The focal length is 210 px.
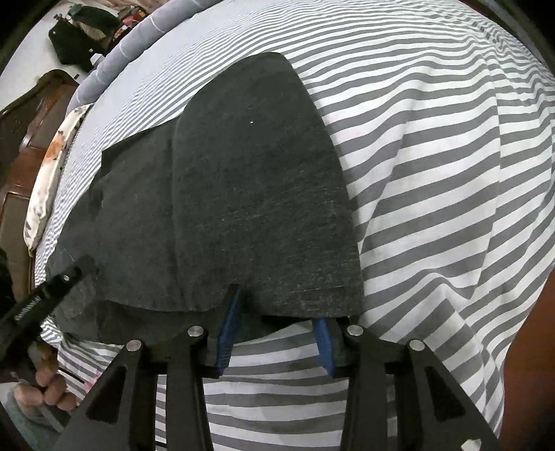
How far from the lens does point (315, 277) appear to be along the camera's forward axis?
0.098 metres

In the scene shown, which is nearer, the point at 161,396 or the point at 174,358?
the point at 174,358

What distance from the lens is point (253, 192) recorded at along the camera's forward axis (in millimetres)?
122

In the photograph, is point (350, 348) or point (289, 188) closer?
point (350, 348)

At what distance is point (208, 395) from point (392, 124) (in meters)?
0.231

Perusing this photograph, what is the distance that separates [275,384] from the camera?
10.7 cm

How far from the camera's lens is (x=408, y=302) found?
0.292 feet

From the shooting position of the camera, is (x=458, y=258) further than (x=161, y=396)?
No

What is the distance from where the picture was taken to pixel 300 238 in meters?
0.106

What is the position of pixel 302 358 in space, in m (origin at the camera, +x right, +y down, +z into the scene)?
(0.016, 0.071, 0.108)

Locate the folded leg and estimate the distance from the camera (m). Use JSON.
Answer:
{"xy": [256, 194], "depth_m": 0.121}

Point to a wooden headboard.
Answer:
(20, 146)

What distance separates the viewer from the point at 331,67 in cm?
13.1

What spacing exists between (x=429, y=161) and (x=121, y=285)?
260 millimetres

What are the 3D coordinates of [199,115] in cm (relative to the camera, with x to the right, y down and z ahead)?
(-6.2, -9.8, 14.6)

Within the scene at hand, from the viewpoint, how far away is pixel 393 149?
0.334 feet

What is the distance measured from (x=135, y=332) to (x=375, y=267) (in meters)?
0.206

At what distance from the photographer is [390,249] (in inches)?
3.90

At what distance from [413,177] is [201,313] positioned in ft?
0.505
